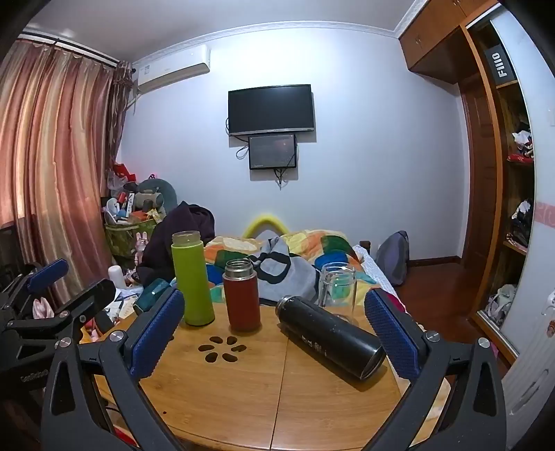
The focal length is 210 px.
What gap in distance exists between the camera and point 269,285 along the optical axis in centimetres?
61.5

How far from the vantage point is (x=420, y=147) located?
5.246 feet

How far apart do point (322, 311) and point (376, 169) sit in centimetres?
178.0

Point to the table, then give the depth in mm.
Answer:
(243,389), 228 mm

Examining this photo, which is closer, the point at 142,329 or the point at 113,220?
the point at 142,329

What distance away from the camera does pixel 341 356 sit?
9.45 inches

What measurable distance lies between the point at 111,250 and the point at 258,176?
1.616m

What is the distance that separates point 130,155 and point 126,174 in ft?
0.914

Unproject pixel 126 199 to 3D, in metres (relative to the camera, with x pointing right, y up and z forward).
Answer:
(-1.447, 0.306, 1.754)

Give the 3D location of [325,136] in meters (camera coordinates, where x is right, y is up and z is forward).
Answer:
(0.459, 0.821, 1.708)

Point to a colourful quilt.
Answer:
(312,250)

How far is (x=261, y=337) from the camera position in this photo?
1.141 ft

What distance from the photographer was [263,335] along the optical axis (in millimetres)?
354

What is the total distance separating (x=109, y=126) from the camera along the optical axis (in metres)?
1.593

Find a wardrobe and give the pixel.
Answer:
[503,208]

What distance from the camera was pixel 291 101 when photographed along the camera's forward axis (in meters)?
1.605

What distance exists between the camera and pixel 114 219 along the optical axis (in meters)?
1.624

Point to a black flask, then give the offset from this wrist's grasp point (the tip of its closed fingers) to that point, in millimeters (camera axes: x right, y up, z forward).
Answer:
(331, 335), offset (82, -110, 137)

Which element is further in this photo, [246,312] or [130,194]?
[130,194]

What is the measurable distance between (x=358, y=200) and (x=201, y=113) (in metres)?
1.691

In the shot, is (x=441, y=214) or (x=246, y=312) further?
(x=441, y=214)
